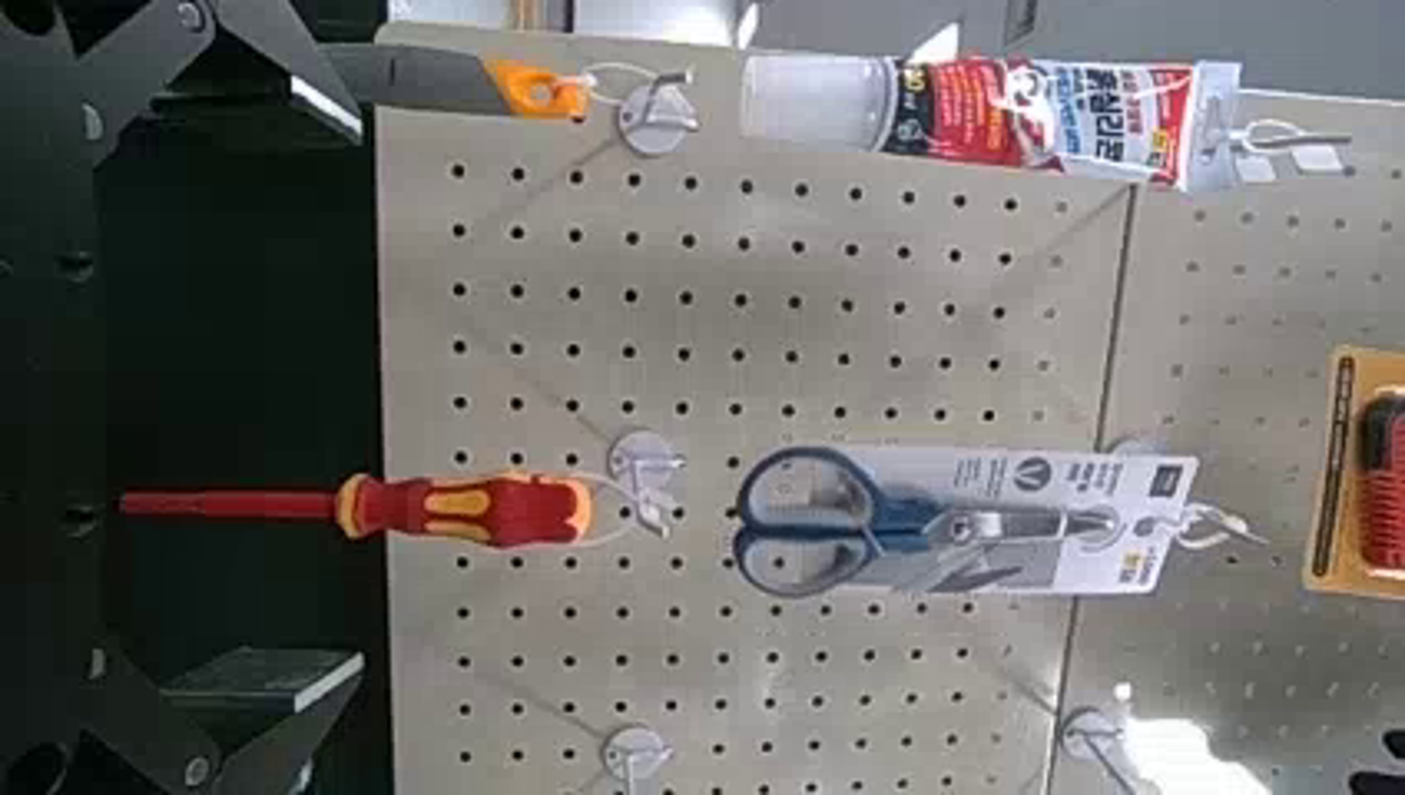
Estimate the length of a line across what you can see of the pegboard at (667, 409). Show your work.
True size ~ 39.3 cm
Edge pixels: (386, 409), (1098, 409)
Size in pixels = 1098 - 386 = 712 px
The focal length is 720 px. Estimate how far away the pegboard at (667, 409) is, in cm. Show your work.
Depth = focal length * true size / size in pixels = 720 * 39.3 / 712 = 39.7 cm
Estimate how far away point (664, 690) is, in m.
0.412
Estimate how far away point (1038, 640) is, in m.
0.434
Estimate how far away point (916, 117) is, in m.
0.277
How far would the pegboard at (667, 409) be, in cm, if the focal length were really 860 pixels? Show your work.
Depth = focal length * true size / size in pixels = 860 * 39.3 / 712 = 47.5 cm
